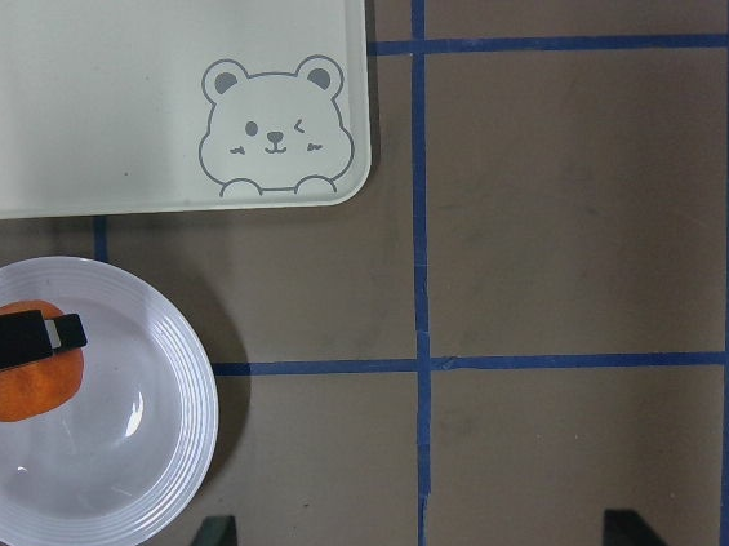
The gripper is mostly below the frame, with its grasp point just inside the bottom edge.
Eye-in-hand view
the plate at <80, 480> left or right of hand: left
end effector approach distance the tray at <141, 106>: 305 mm
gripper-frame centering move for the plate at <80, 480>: left by 239 mm, down by 102 mm
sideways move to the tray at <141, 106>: left by 186 mm
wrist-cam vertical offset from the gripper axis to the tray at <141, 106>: up by 183 mm
